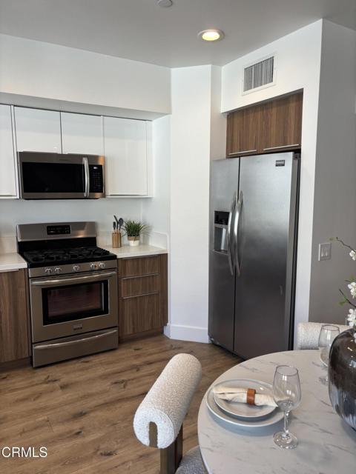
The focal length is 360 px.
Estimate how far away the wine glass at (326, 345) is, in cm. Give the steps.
Opposite edges: (336, 325), (322, 364)
Actual size ≈ 16.2 cm
Apparent size = √((336 - 322)² + (364 - 325)²) = 41 px
Depth = focal length · actual size / apparent size = 360 · 16.2 / 41 = 142.2 cm
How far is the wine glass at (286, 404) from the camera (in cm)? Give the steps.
Opposite edges: (287, 365), (287, 449)
Actual size ≈ 25.9 cm
Apparent size = 449 - 365 = 84 px
Depth = focal length · actual size / apparent size = 360 · 25.9 / 84 = 111.0 cm
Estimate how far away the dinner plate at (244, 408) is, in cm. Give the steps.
Opposite edges: (214, 403), (277, 405)
Actual size ≈ 22.0 cm
Apparent size = √((277 - 214)² + (405 - 403)²) = 63 px
Depth = focal length · actual size / apparent size = 360 · 22.0 / 63 = 125.7 cm
